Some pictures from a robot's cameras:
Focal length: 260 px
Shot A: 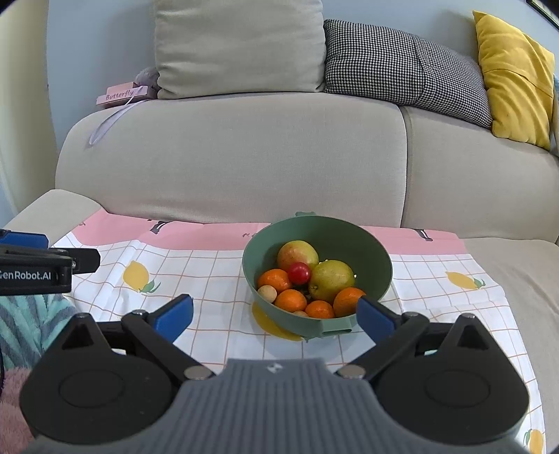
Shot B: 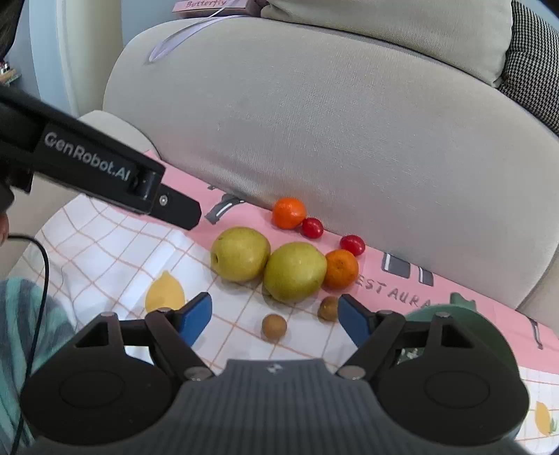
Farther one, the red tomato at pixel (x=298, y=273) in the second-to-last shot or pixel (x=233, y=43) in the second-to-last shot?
Pixel (x=233, y=43) in the second-to-last shot.

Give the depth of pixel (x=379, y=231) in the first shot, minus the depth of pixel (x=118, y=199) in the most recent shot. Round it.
43 cm.

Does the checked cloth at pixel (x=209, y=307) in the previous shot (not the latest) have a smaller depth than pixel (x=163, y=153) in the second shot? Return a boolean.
True

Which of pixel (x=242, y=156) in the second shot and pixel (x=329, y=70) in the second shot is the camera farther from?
Pixel (x=242, y=156) in the second shot.

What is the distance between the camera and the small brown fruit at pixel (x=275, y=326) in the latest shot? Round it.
About 25 cm.

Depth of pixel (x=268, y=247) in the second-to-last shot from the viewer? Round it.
About 40 cm.

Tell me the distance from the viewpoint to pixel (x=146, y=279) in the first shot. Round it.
About 39 cm.

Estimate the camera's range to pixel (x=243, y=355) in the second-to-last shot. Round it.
About 30 cm.

